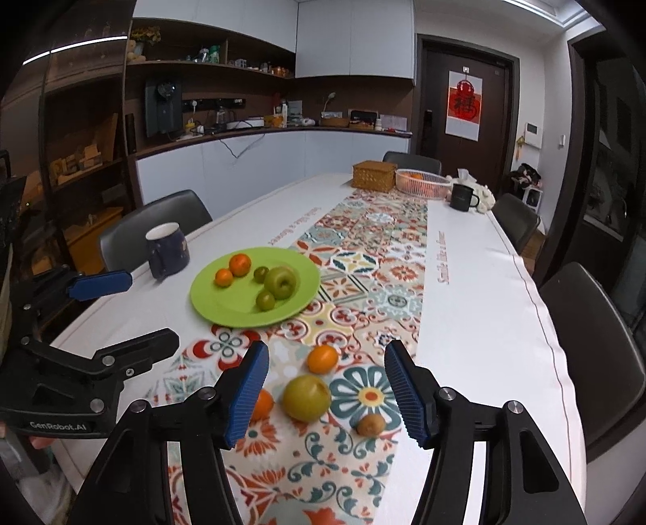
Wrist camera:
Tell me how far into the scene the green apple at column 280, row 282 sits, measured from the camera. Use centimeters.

36.0 cm

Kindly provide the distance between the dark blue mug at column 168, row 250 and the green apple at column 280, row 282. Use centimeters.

24.9 cm

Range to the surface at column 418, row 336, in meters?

0.330 m

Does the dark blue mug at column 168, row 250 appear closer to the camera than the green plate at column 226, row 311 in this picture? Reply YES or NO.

NO

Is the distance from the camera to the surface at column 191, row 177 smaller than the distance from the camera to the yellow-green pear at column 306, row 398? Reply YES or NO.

NO

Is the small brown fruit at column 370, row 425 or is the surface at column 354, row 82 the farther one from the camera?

the surface at column 354, row 82

